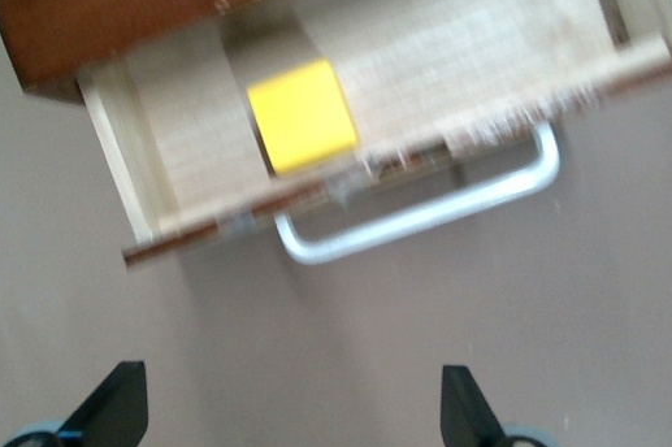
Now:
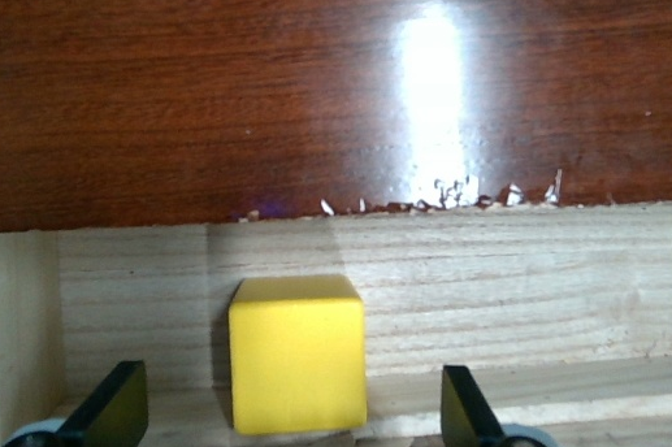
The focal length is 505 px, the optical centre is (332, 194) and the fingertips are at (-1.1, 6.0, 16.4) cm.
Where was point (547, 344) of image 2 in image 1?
[504, 78]
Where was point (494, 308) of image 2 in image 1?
[452, 63]
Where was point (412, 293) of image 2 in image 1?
[386, 71]
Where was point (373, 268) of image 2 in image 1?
[352, 63]
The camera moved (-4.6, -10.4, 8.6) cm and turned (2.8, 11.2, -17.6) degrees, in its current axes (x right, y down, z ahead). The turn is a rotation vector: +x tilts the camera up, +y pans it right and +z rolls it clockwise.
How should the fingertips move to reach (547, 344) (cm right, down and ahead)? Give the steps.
Match in image 1: (504, 78)
Lens distortion: small
With the camera's turn undone = (504, 78) rotated by (-2.8, -11.2, 17.6) degrees = (421, 148)
Shift in y = 148 - 344 = -196 px
Pixels from centre = 148 - 194 = -46 px
Depth = (focal length × move down - pixels from centre × move ahead) / shift = (505 × (-10.4) - (-46) × 8.6) / (-196) = (-5252 - (-395.6)) / (-196) = -4856.4 / (-196) = 24.8 cm
Right of the camera = (x - centre x) × depth / focal length = (547 - 332) × 24.8 / 505 = 10.6 cm
Down from the camera = (y - centre y) × depth / focal length = (344 - 194) × 24.8 / 505 = 7.4 cm
Offset = (right, down, depth) - fingertips = (10.6, 7.4, 24.8) - (-1.1, 6.0, 16.4) = (11.7, 1.4, 8.4) cm
Between the fingers? no
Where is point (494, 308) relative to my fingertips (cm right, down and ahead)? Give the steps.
Match in image 1: (452, 63)
Lens distortion: small
With the camera's turn undone = (452, 63) rotated by (-2.8, -11.2, 17.6) degrees = (380, 118)
Shift in y = 118 - 308 = -190 px
Pixels from centre = 118 - 194 = -76 px
Depth = (focal length × move down - pixels from centre × move ahead) / shift = (505 × (-10.4) - (-76) × 8.6) / (-190) = (-5252 - (-653.6)) / (-190) = -4598.4 / (-190) = 24.2 cm
Right of the camera = (x - centre x) × depth / focal length = (494 - 332) × 24.2 / 505 = 7.8 cm
Down from the camera = (y - centre y) × depth / focal length = (308 - 194) × 24.2 / 505 = 5.5 cm
Offset = (right, down, depth) - fingertips = (7.8, 5.5, 24.2) - (-1.1, 6.0, 16.4) = (8.9, -0.5, 7.8) cm
Between the fingers? no
